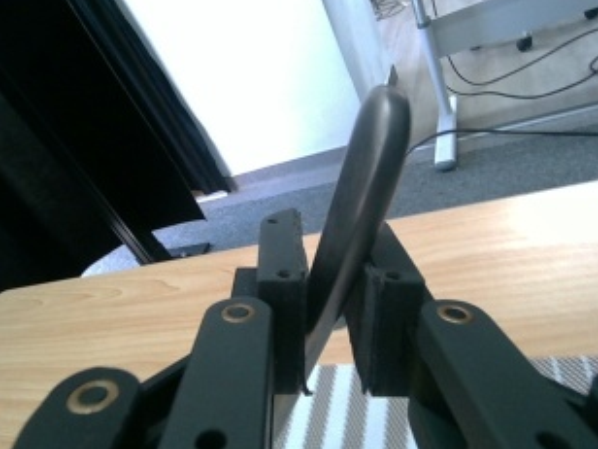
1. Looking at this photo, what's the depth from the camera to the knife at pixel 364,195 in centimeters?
about 7.9 cm
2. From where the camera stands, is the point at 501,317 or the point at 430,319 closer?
the point at 430,319
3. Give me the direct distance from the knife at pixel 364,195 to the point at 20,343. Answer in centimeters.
about 51.9 cm
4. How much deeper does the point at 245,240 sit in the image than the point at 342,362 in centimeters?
about 140.6 cm
